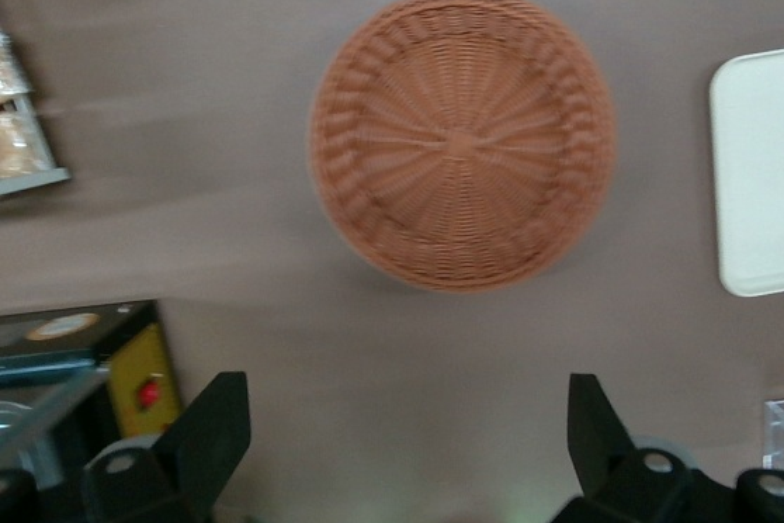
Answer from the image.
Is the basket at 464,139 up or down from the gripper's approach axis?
up
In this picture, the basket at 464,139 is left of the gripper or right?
right
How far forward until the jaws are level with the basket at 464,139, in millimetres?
413mm
